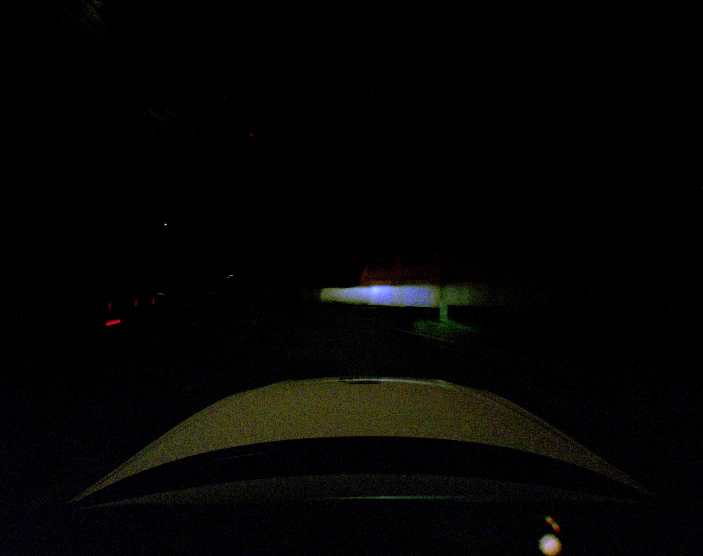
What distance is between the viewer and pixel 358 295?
21995mm

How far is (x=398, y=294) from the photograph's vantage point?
19203 millimetres

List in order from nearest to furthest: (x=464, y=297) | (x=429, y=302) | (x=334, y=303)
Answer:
(x=464, y=297), (x=429, y=302), (x=334, y=303)

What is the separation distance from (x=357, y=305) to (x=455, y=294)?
830 centimetres

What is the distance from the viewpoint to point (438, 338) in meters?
6.97

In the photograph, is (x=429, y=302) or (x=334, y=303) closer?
(x=429, y=302)

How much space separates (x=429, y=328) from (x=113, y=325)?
713 cm

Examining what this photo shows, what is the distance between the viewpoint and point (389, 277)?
65.3 ft

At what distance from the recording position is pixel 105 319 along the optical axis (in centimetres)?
404

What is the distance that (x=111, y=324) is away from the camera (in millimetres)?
4042

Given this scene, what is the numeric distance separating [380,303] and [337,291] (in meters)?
4.90

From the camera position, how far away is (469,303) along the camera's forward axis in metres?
15.6

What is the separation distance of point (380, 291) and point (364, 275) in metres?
1.98

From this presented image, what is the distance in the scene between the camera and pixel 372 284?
2136 cm

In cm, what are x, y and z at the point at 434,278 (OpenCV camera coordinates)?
(512, 13, 1734)

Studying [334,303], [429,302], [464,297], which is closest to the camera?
[464,297]

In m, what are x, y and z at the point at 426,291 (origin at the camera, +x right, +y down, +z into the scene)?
(4.86, 1.07, 18.15)

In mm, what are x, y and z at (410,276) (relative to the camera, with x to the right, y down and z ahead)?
(3817, -11, 18592)

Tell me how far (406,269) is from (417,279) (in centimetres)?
107

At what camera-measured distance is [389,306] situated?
2026cm

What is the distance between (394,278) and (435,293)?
345 cm
